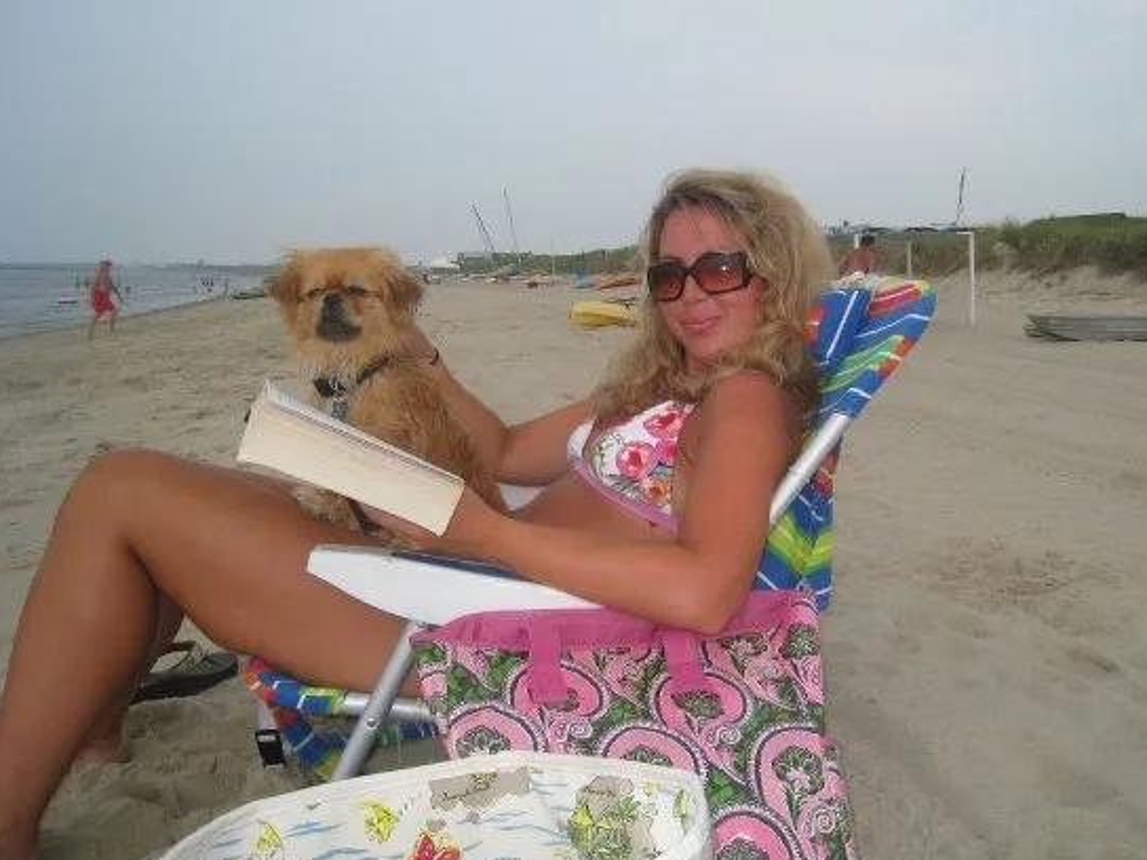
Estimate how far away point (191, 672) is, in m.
2.582
